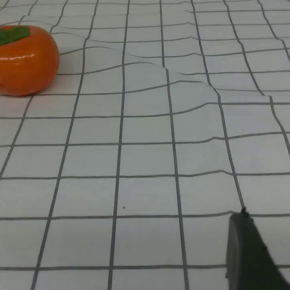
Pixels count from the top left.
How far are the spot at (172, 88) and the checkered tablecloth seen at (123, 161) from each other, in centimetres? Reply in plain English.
It's about 11.5 centimetres.
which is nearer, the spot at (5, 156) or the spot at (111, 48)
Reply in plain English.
Looks like the spot at (5, 156).
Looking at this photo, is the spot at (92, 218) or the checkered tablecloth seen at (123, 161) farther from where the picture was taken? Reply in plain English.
The checkered tablecloth seen at (123, 161), I'd say.
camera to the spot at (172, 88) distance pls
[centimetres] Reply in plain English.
Somewhere near 37.9 centimetres.
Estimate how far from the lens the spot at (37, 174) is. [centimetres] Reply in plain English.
It's roughly 29.6 centimetres from the lens.
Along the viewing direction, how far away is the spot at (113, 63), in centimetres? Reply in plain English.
It's about 41.8 centimetres away.
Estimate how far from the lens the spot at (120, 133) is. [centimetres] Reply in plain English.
Its depth is about 33.1 centimetres.
